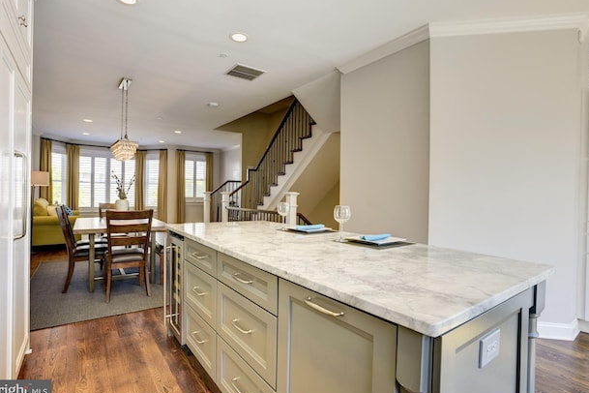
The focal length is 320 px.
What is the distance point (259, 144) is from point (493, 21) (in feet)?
18.9

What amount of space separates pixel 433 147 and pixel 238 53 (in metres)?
2.20

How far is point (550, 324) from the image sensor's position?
2735 millimetres

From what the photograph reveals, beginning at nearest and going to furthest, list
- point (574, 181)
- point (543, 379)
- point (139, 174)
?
point (543, 379) → point (574, 181) → point (139, 174)

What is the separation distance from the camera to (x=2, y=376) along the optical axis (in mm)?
1550

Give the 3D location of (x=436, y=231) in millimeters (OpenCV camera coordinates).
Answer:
(1282, 317, 2882)

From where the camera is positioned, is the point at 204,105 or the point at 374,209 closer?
the point at 374,209

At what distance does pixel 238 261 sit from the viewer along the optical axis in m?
1.55

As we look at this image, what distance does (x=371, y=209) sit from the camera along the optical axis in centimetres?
346

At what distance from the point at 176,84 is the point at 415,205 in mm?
3445

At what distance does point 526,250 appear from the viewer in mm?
2706

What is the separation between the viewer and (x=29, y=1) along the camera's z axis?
207cm

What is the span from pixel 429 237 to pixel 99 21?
136 inches

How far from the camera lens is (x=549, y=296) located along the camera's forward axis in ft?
8.96

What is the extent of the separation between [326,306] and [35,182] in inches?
280

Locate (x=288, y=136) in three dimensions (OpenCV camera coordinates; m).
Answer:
(-0.11, -1.10, 5.88)

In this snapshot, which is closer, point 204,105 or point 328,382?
point 328,382

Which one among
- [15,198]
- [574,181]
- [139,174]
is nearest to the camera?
[15,198]

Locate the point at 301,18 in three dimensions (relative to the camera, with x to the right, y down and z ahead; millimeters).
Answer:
(57, -1509, 2706)

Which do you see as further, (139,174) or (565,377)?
(139,174)

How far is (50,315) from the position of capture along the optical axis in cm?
304

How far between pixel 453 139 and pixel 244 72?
249 cm

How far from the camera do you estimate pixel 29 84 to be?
2.13m
